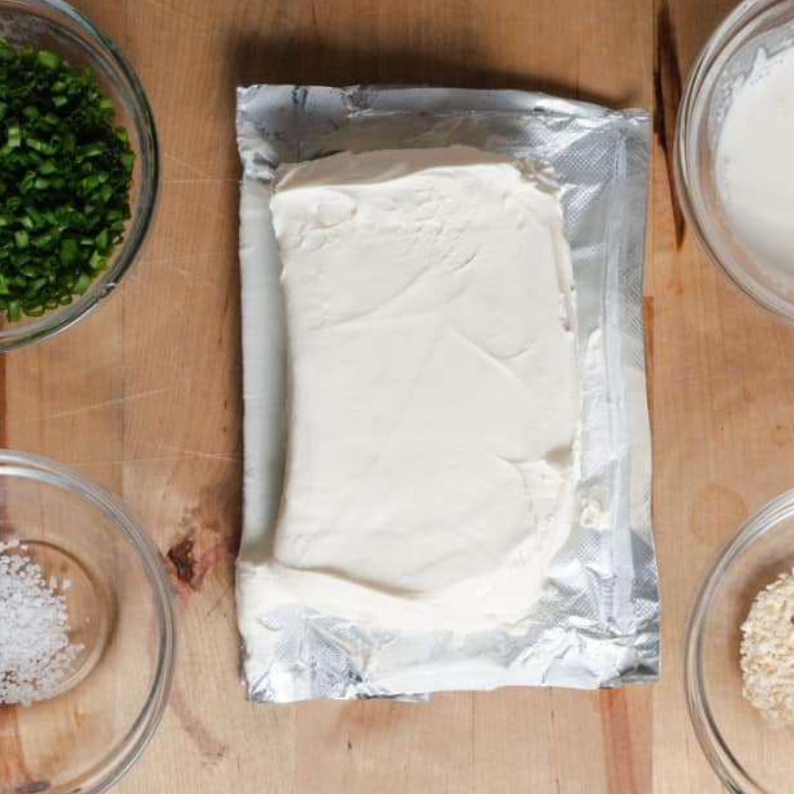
**Question:** distance from camera to the white dairy block at x=424, y=390 in inches? Digits only.
**Answer:** 11.9

**Question:** Tell me how far into the scene the silver foil wrapper at x=611, y=358 sits, measured from the camera. I need it in inches. Digits only.
**Answer:** 12.6

**Question:** How far does the camera sit from the spot at pixel x=513, y=426 in inches? Digits only.
**Answer:** 11.9

**Question:** Could you check if the spot at pixel x=486, y=70 is closer to the camera than 20 inches? Reply YES or NO.
**Answer:** YES.

**Question:** How much distance separates the camera from the spot at pixel x=454, y=711 in inches? Digits only.
**Answer:** 13.0

**Question:** Give me the direct distance from the spot at pixel x=454, y=711 to the silver foil wrapper at x=611, y=358. I need it in inches. Digits only.
**Answer:** 3.7

**Question:** Guess how far the spot at pixel x=345, y=85 is from the lens. I need it in inches. Digits only.
**Answer:** 12.7

